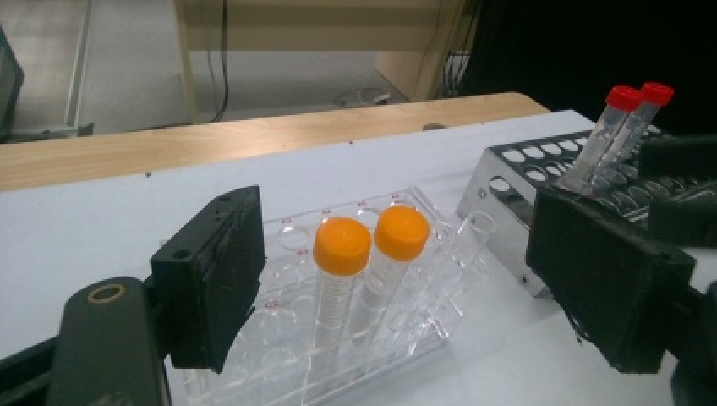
To get the orange cap near (342, 241) sliding away from the red cap near (623, 98), which side of it do I hit, right or left, camera view?
1. right 2. left
Answer:
1
Suppose a sheet of paper hides the photo's right half. Would most of the perforated metal rack near (518, 166) be hidden?
1. no 2. yes
Answer:
2
If a horizontal line sweeps down the photo from its top edge, which would it touch first, the orange cap near (342, 241) or the red cap near (623, 98)?
1. the red cap 2. the orange cap
Answer:
1
When passing the orange cap near (342, 241) over to the red cap near (623, 98), does the object travel leftward in the photo?
1. no 2. yes
Answer:
1
If something struck the perforated metal rack near (518, 166) on its right as seen in the photo, would the perforated metal rack near (518, 166) move toward the edge or the middle of the frame?
1. the edge 2. the middle
Answer:
2
